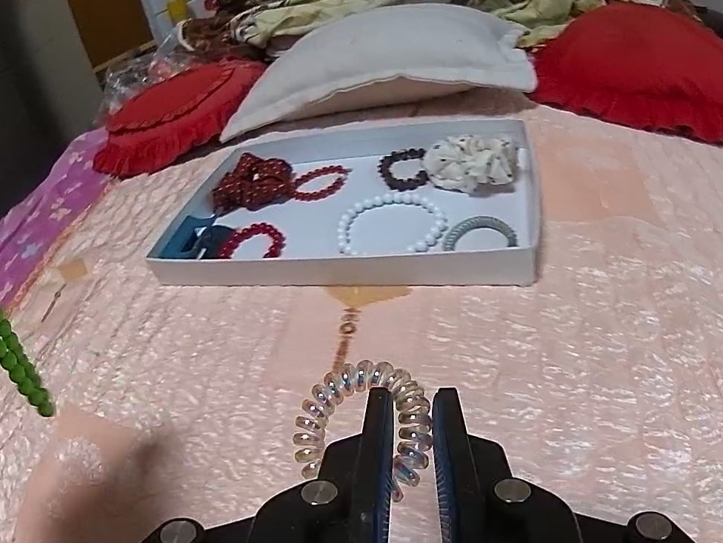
Confirm or deny: the cream scrunchie is wider than 200 millimeters. Yes or no? -> No
depth from camera for the bedspread at (671, 367)
(in mm) Digits only. -> 237
Need the farther of the cream scrunchie and the white tray from the camera. -> cream scrunchie
Depth of the plain white pillow from the viewer in mm? Digits only. -> 499
